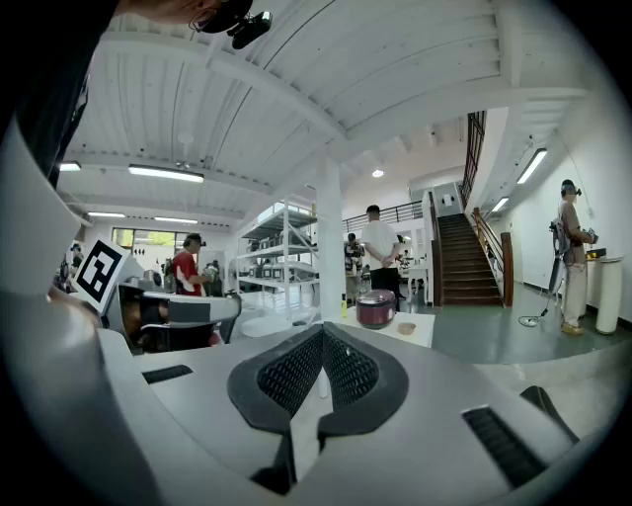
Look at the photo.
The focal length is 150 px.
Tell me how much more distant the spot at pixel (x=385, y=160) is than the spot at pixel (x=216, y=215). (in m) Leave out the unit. 3.16
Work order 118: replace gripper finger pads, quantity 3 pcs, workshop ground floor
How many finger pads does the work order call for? 3 pcs
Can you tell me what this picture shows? A fisheye view past a gripper's dark textured jaws into a bright white workshop with several people, metal shelving, a staircase and a small table holding a rounded purple appliance.
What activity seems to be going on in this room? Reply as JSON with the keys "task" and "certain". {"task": "people wearing head-mounted gear working at stations, with a gripper held open near a table", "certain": false}
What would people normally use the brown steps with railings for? Walking between floors
